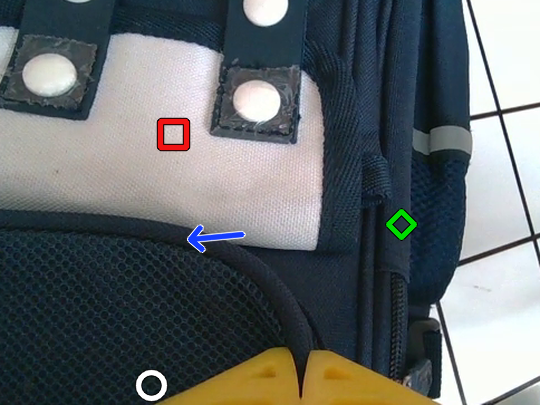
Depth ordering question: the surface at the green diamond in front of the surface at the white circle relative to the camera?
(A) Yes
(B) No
B
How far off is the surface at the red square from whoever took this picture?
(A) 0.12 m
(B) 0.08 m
A
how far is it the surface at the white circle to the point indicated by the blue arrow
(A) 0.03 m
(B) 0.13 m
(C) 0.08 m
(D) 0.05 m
A
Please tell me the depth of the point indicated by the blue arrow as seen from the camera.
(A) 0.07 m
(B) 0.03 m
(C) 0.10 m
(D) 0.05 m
C
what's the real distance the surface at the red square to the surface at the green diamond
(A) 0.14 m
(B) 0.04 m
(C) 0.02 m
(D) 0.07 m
D
